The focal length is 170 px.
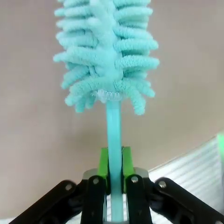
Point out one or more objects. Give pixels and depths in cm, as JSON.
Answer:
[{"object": "turquoise fluffy duster", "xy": [105, 56], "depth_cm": 9.2}]

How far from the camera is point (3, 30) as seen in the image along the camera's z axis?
0.203 m

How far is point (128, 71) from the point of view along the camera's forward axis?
101 mm

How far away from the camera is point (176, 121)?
0.265 m

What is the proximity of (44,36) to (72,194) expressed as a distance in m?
0.214

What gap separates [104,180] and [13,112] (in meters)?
0.197

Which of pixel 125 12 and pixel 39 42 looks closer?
pixel 125 12

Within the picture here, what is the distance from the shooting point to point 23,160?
9.63 inches

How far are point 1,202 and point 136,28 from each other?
365mm

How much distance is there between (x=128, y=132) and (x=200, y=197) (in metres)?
0.454

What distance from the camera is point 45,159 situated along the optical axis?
0.817 ft

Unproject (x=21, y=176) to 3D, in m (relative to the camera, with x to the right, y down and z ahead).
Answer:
(-0.157, 0.111, 0.249)

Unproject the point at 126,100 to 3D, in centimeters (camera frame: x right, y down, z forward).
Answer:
(2.1, -1.7, 24.8)

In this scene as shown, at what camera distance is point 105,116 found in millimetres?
248

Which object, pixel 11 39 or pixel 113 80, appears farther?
pixel 11 39

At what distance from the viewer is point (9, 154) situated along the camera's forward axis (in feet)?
0.786

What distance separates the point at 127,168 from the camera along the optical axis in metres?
0.114

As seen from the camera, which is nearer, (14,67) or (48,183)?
(14,67)
